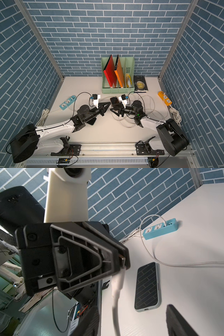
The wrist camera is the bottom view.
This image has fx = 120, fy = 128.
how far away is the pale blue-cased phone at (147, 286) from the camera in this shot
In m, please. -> 0.342 metres.
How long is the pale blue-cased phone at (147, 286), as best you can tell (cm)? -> 14.1 centimetres.
